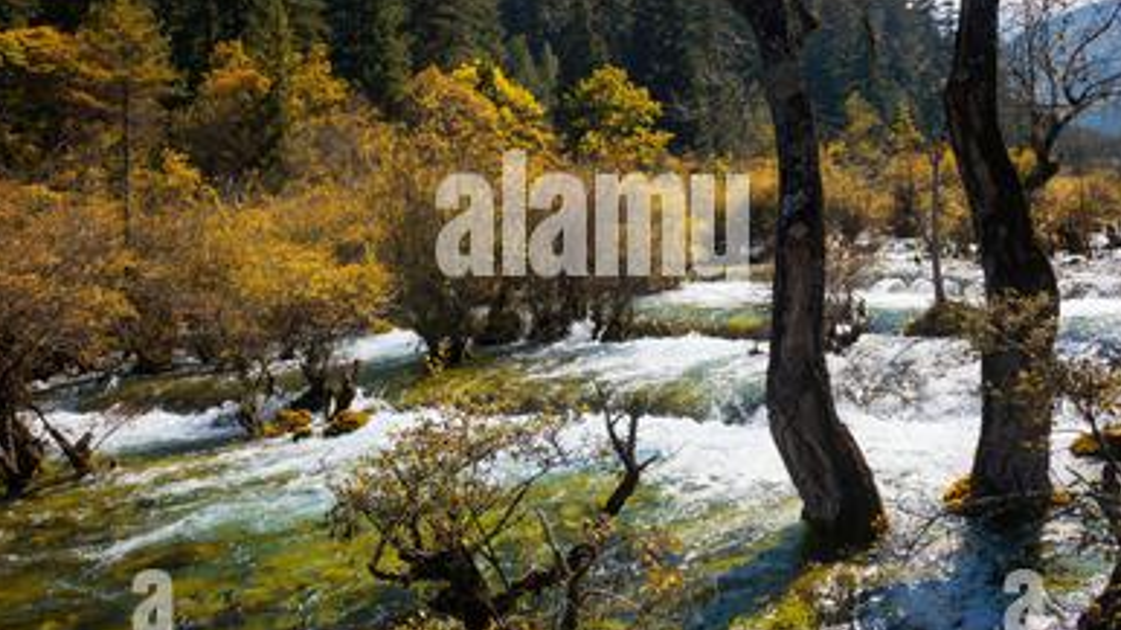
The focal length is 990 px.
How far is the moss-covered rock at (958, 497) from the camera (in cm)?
887.9
